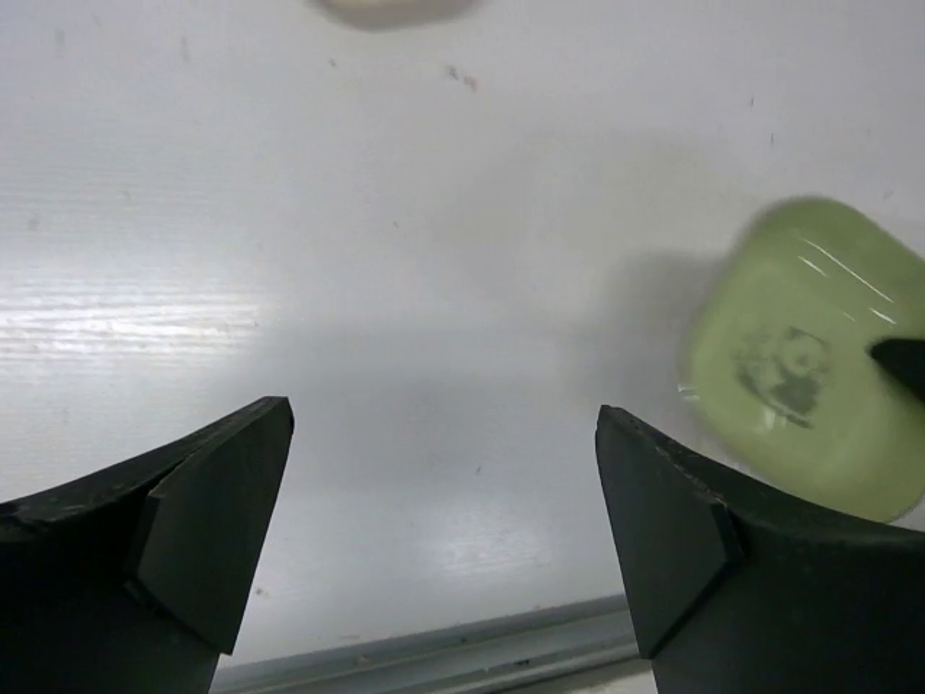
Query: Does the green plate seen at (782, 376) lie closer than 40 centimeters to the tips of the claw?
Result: Yes.
